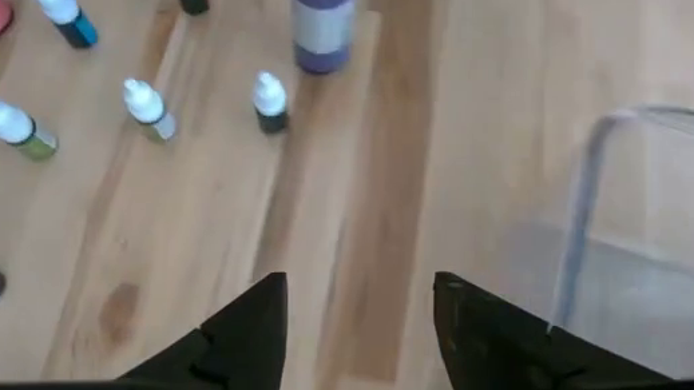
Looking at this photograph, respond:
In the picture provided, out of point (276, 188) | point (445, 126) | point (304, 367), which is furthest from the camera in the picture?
point (445, 126)

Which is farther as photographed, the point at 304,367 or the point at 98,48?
the point at 98,48

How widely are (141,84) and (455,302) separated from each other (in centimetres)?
19.6

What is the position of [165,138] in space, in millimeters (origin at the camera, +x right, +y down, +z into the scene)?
(-108, -34, 253)

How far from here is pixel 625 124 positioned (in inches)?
11.29

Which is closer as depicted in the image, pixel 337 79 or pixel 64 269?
pixel 64 269

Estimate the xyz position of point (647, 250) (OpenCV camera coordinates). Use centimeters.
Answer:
(17.6, 3.3, 26.1)

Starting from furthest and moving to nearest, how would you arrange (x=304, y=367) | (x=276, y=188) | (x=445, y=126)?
(x=445, y=126), (x=276, y=188), (x=304, y=367)

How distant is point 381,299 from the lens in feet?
0.78

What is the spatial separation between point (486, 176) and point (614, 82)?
11.5 cm

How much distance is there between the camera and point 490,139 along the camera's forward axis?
0.903 feet

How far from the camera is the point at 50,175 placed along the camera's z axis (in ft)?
0.80

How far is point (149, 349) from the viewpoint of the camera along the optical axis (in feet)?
0.72

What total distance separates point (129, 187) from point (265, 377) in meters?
0.20

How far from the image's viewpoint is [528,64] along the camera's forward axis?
0.966 feet

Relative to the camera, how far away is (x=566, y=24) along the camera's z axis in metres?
0.31

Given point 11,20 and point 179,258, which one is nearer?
point 179,258

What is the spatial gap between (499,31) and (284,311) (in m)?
0.27

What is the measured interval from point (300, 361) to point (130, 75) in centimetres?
20.2

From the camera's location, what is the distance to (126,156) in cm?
25.1

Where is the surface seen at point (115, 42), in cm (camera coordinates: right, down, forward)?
(-14.9, -9.8, 27.4)

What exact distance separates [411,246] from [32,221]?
0.21 metres

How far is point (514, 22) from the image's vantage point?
304 mm
